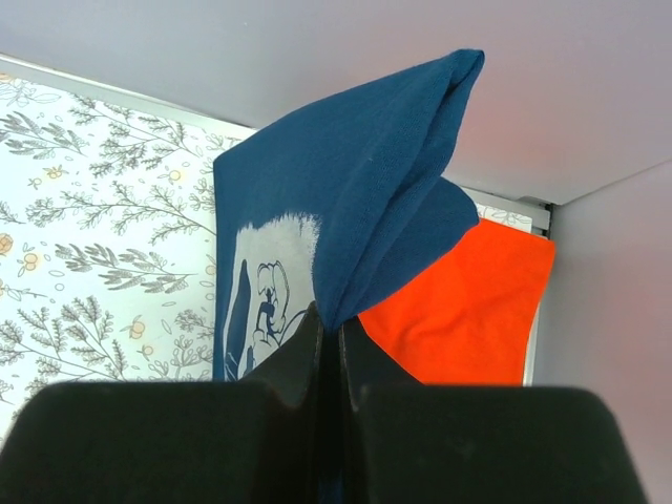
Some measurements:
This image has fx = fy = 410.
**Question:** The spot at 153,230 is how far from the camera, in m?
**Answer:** around 0.349 meters

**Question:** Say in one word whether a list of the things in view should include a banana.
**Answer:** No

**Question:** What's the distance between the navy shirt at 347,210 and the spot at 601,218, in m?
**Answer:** around 0.351 meters

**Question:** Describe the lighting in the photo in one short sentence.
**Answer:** The scene is brightly and fairly evenly lit.

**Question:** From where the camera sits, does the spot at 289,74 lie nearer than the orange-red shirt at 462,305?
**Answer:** yep

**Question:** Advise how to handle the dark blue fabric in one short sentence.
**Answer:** Keep a firm pinch on the cloth and lift it slowly so it doesn't snag or drag other fabric along.

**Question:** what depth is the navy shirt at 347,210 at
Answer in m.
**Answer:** around 0.124 meters

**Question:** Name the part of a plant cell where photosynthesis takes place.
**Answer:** The chloroplast

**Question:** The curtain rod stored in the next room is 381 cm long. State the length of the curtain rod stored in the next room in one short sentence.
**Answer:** The curtain rod is 381 cm long.

